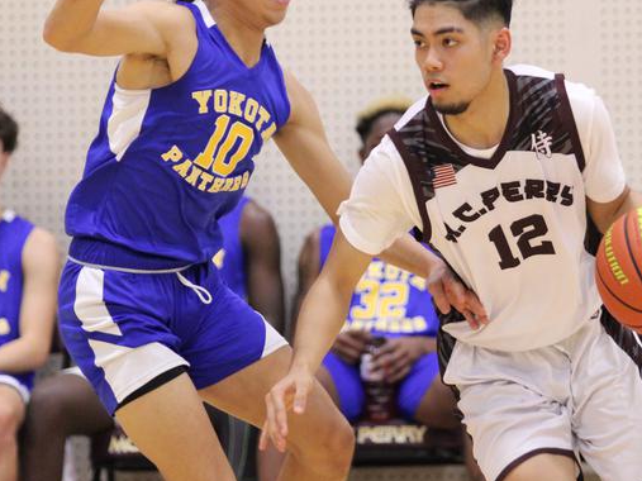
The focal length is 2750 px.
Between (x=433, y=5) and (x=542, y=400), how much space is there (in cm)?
116

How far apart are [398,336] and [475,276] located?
4038 mm

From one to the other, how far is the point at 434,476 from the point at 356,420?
1366mm

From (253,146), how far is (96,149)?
0.47 metres

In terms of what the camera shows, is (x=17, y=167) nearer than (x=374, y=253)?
No

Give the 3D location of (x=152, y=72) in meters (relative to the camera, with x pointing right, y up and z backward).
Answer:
(-0.49, 0.49, -8.00)

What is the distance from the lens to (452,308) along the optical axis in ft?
26.6

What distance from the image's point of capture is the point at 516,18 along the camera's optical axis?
43.2 feet

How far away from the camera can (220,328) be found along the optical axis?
26.9 feet

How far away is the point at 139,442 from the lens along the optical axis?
7.88m

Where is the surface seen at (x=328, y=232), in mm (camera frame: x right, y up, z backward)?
(35, 38, -12579)

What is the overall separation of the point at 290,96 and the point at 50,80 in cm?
494

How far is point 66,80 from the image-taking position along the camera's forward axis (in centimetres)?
1341

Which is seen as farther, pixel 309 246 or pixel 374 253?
pixel 309 246

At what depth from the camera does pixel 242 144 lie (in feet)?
26.6

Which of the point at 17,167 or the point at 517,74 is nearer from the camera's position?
the point at 517,74

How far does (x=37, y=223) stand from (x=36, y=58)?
81 cm

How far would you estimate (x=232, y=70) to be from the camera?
8105mm

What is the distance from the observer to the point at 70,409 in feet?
38.0

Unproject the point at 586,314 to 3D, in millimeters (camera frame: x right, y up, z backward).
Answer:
(769, -214, -7949)

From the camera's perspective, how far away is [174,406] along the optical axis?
306 inches
